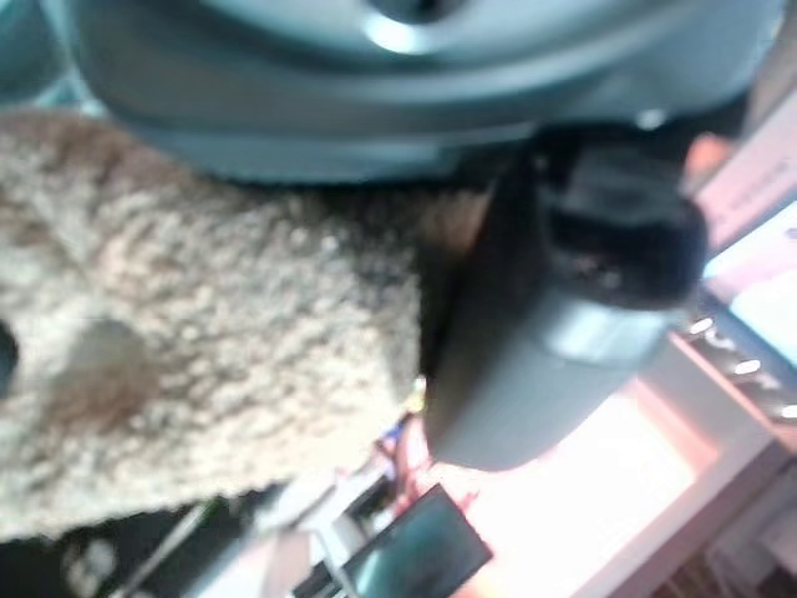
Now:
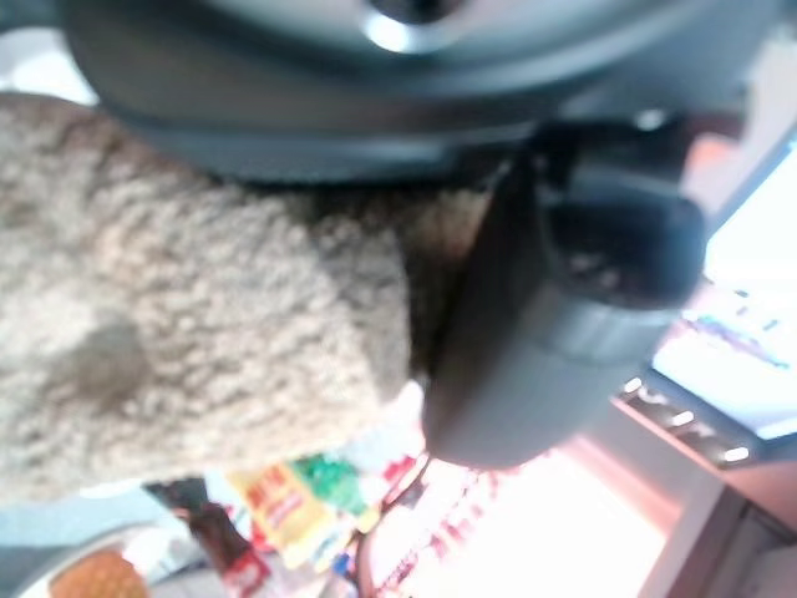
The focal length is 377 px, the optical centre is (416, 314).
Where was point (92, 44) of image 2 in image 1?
on the gripper
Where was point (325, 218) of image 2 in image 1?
moved
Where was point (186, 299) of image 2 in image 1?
moved
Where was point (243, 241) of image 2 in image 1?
moved
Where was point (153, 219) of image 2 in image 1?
moved
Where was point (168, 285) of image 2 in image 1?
moved
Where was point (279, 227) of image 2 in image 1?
moved
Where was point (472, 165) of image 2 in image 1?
on the gripper
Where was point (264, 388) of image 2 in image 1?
moved
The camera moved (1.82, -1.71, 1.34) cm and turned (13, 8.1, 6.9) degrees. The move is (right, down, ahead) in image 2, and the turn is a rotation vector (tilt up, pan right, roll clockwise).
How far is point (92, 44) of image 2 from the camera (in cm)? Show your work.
In image 1: it moves with the camera, so can't triangulate
Depth ≈ 4.5 cm
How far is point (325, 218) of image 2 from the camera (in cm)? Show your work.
In image 1: it moved, so can't triangulate
Depth ≈ 7.7 cm
